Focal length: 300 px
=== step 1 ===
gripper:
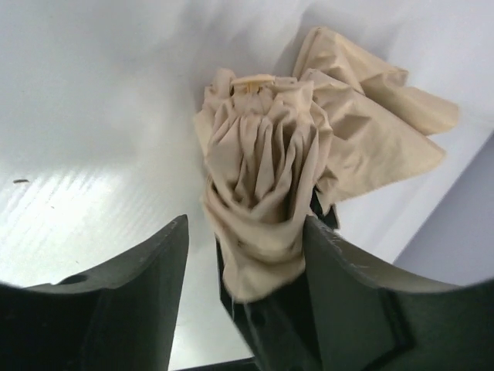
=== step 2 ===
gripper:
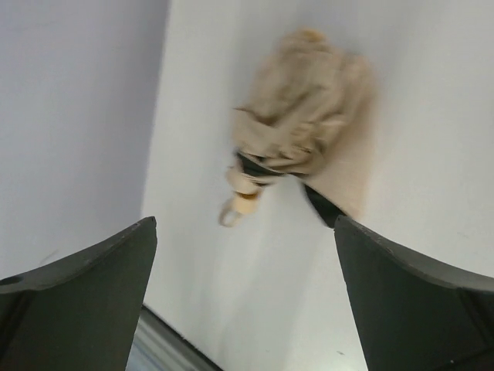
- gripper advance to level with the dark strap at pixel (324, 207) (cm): 8.5
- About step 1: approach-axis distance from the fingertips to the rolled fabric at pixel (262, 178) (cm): 1.0
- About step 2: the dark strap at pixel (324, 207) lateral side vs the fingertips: right
